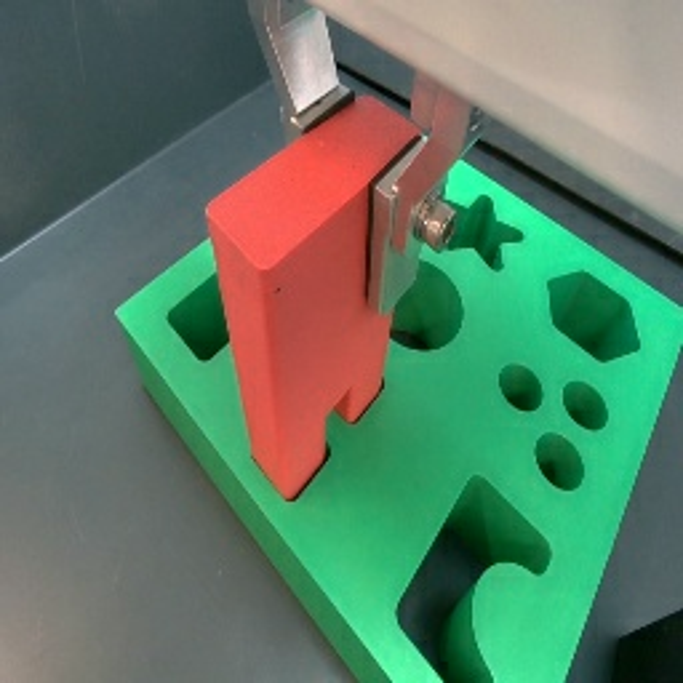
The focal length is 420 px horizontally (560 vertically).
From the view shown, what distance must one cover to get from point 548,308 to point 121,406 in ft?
0.829

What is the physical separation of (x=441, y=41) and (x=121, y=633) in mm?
219

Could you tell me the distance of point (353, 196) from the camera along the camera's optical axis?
11.0 centimetres

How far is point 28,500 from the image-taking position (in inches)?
8.57

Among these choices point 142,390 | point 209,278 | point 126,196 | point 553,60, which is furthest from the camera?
point 126,196

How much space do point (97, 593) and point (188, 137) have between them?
0.978 ft

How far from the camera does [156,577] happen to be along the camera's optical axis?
0.203 meters

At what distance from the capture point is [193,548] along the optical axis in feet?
0.692

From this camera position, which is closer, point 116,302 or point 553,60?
point 553,60

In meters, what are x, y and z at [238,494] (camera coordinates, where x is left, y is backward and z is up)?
(0.044, -0.192, -0.053)

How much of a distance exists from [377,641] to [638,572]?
0.520ft

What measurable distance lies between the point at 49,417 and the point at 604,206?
1.397 feet

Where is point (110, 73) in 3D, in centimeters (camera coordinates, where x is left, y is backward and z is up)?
(17.5, -32.3, 15.7)

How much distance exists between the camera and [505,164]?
0.385m

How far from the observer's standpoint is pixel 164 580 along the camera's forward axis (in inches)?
7.99

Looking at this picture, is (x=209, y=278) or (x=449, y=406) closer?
(x=449, y=406)

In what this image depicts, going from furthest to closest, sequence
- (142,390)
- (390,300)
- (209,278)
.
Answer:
(142,390) > (209,278) > (390,300)

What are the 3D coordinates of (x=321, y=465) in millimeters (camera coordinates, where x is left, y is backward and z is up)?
(6, -188, -42)

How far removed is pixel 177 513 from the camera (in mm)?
219

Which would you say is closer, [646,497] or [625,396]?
[625,396]

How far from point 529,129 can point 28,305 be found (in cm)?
31.9

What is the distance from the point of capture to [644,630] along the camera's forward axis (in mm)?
176

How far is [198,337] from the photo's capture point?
0.245 m
